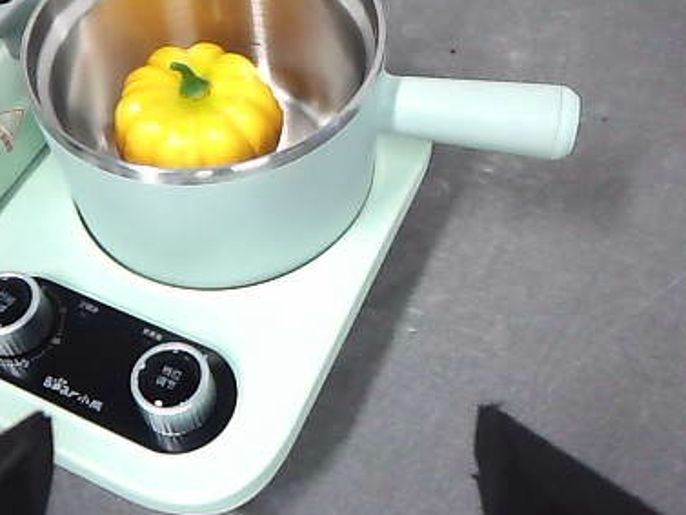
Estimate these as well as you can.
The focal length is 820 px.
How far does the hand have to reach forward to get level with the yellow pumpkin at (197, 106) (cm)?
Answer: Around 26.8 cm.
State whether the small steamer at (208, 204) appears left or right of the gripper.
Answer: Left.
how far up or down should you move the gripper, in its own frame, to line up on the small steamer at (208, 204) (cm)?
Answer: Down 3.2 cm.
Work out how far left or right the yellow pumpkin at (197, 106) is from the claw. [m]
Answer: Left 0.029 m.
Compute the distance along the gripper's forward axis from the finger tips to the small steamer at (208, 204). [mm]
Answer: Around 203 mm.
